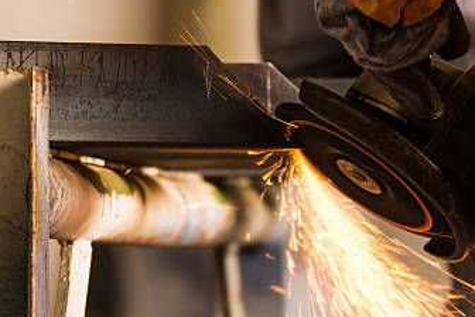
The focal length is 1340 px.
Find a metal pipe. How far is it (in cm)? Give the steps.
Pixel: (151, 207)
Edge pixels: (50, 196), (273, 218)
Apparent size = √((273 − 50)² + (218 − 196)²) = 224 px
Physical size ≈ 32.4 cm
Distance = focal length × physical size ÷ apparent size = 1340 × 32.4 ÷ 224 = 193.8 cm
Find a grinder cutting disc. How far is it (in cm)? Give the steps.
Pixel: (382, 170)
Edge pixels: (300, 96), (472, 244)
Apparent size = √((472 − 300)² + (244 − 96)²) = 227 px
Physical size ≈ 27.4 cm
Distance = focal length × physical size ÷ apparent size = 1340 × 27.4 ÷ 227 = 161.7 cm
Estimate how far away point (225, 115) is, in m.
1.637
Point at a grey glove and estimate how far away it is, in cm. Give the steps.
Pixel: (393, 44)
Edge pixels: (315, 3), (453, 58)
Apparent size = √((453 − 315)² + (58 − 3)²) = 149 px
Physical size ≈ 17.1 cm
Distance = focal length × physical size ÷ apparent size = 1340 × 17.1 ÷ 149 = 153.8 cm
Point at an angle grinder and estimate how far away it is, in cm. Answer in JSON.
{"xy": [433, 152], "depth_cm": 158.8}
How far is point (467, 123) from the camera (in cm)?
157.1
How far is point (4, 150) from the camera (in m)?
1.480
